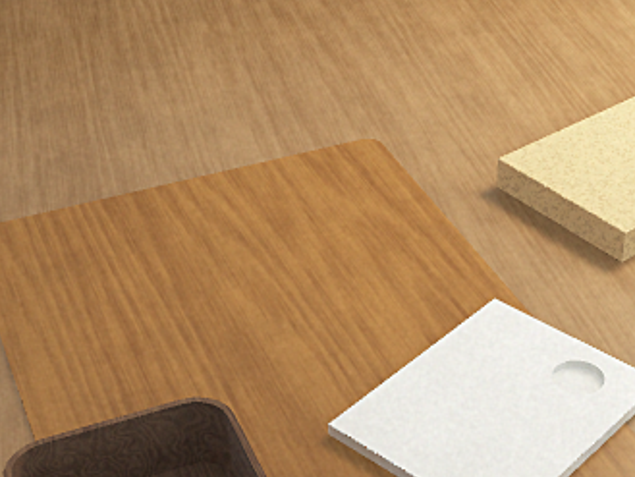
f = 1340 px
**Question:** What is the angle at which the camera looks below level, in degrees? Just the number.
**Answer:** 34

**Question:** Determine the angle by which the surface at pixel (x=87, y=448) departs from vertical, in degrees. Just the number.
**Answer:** 0

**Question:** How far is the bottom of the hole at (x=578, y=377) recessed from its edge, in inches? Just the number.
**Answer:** 0.3

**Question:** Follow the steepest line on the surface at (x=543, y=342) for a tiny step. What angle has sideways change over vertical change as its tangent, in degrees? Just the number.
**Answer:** 90

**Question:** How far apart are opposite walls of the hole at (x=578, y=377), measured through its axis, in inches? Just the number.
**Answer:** 1.6

